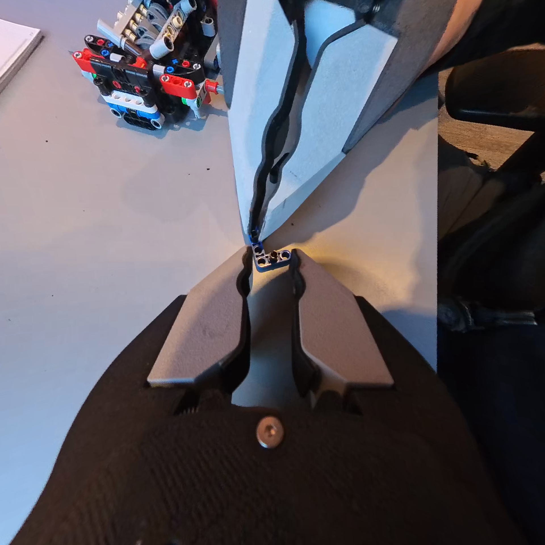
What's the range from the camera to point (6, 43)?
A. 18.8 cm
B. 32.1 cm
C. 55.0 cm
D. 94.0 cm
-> A
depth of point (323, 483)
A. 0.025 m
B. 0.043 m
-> B
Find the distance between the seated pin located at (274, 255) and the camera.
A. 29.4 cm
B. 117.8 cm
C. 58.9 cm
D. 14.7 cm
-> D
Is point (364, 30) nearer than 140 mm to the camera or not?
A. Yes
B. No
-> A
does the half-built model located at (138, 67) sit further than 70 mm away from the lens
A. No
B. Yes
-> B
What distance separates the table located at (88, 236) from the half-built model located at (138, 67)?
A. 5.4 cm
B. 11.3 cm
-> B
